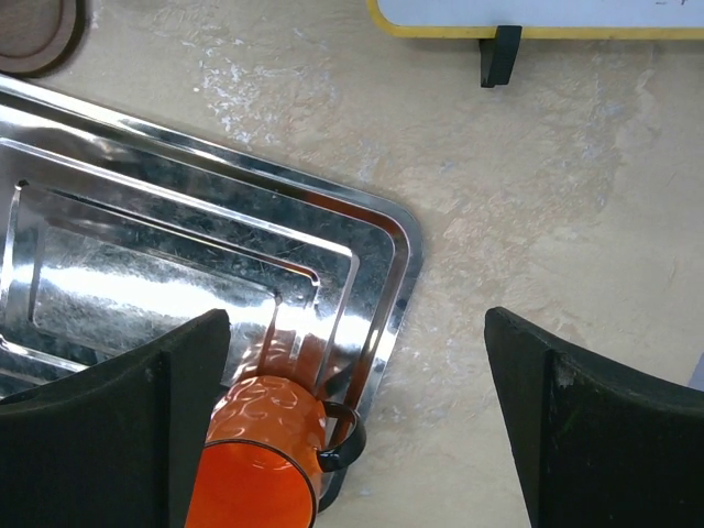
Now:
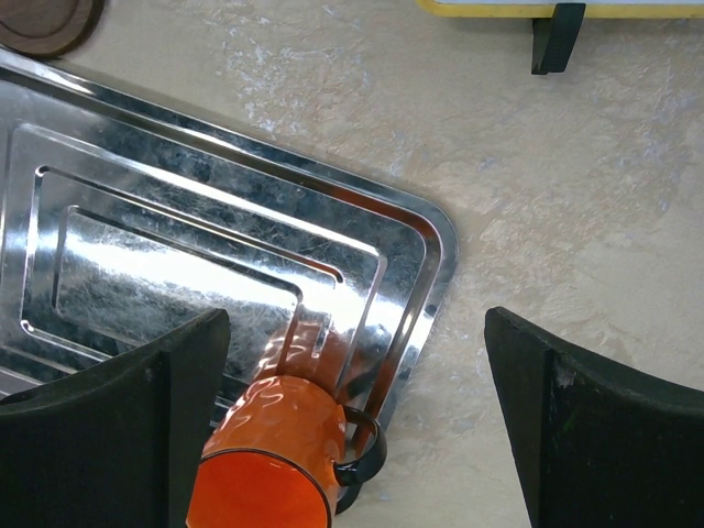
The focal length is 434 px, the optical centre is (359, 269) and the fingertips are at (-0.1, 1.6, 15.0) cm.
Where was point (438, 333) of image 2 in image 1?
[409, 327]
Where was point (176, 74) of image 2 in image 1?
[155, 91]
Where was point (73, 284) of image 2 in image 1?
[51, 296]
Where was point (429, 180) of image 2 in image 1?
[395, 184]
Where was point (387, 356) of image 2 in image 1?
[362, 352]
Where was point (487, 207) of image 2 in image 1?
[449, 207]
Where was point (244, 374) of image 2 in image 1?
[225, 377]
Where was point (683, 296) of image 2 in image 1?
[625, 282]
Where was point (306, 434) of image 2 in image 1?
[290, 425]
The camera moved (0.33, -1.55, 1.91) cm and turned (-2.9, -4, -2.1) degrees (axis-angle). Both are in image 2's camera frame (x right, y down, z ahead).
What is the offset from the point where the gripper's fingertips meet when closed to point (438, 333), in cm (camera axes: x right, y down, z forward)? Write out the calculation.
In image 1: (409, 327)
Lens distortion: small
Without the rotation = (409, 327) rotated by (2.9, 4, 2.1) degrees = (438, 308)
Parallax in y = 308 − 333 = -25 px
Pixels from centre = 308 − 269 = 39 px
Depth = (focal length × move down − pixels from centre × move ahead) ÷ parallax = (434 × (-1.55) − 39 × 1.91) ÷ (-25) = (-672.7 − 74.49) ÷ (-25) = -747.19 ÷ (-25) = 29.9 cm
Right of the camera = (x − centre x) × depth ÷ focal length = (438 − 359) × 29.9 ÷ 434 = 5.4 cm
Down from the camera = (y − centre y) × depth ÷ focal length = (333 − 269) × 29.9 ÷ 434 = 4.4 cm
Offset = (right, down, depth) − fingertips = (5.4, 4.4, 29.9) − (-0.1, 1.6, 15.0) = (5.5, 2.8, 14.9) cm
Between the fingers? no
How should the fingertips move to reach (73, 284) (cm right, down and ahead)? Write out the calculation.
In image 1: (51, 296)
Lens distortion: small
Without the rotation = (51, 296) rotated by (2.9, 4, 2.1) degrees = (94, 263)
Parallax in x = 94 − 73 = 21 px
Pixels from centre = 94 − 359 = -265 px
Depth = (focal length × move right − pixels from centre × move ahead) ÷ parallax = (434 × 0.33 − (-265) × 1.91) ÷ 21 = (143.22 − (-506.15)) ÷ 21 = 649.37 ÷ 21 = 30.9 cm
Right of the camera ≈ -20.7 cm
Down from the camera ≈ 1.1 cm
Offset = (right, down, depth) − fingertips = (-20.7, 1.1, 30.9) − (-0.1, 1.6, 15.0) = (-20.6, -0.5, 15.9) cm
Between the fingers? no
